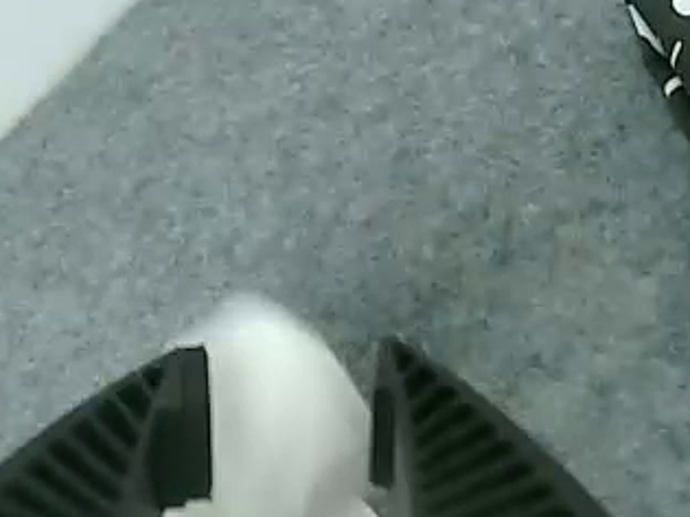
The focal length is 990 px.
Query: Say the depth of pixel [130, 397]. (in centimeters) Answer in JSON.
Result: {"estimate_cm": 12.2}
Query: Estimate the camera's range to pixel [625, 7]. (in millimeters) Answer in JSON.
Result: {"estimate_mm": 455}
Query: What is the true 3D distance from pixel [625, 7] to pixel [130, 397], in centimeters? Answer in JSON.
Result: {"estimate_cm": 39.0}
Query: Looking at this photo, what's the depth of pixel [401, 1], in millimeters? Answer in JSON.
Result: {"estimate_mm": 491}
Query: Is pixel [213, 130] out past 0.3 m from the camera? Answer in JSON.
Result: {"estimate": true}
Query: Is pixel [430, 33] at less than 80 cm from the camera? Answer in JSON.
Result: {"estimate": true}
